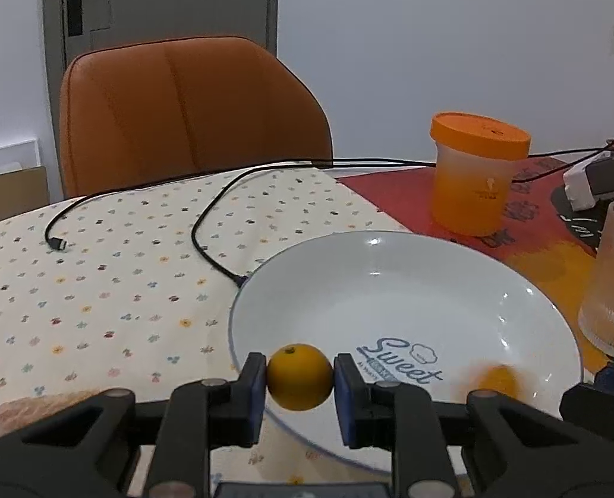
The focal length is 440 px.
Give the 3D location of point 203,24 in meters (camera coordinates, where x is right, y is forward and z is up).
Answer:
(-0.384, 1.474, 0.842)

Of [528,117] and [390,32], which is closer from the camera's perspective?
[528,117]

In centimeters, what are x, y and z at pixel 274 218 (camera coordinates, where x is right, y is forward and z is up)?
(-3.1, 42.9, 3.0)

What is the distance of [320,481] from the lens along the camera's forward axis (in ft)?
0.633

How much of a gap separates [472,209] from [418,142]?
0.755 m

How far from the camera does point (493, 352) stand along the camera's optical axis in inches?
10.46

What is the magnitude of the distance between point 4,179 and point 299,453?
156.2 centimetres

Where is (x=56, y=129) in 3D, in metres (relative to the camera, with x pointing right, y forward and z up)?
(-0.902, 1.372, 0.436)

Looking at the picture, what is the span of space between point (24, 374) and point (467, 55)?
39.48 inches

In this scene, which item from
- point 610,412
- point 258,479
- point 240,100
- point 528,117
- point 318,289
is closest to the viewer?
point 610,412

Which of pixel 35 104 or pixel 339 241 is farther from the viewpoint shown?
pixel 35 104

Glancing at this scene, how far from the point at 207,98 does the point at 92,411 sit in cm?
65.6

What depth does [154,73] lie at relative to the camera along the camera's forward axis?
23.69 inches

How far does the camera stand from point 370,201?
0.485m

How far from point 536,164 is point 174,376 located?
0.659m

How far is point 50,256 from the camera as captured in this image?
1.152 feet

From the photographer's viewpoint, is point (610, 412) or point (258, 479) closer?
point (610, 412)

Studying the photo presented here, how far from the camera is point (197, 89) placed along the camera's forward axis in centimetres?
65.6

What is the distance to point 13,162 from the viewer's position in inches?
52.07

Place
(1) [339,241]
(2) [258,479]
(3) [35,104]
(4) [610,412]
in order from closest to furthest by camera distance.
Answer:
(4) [610,412], (2) [258,479], (1) [339,241], (3) [35,104]

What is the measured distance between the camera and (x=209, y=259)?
1.136ft

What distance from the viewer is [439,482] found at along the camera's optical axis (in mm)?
61

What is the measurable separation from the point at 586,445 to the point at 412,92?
1139 mm
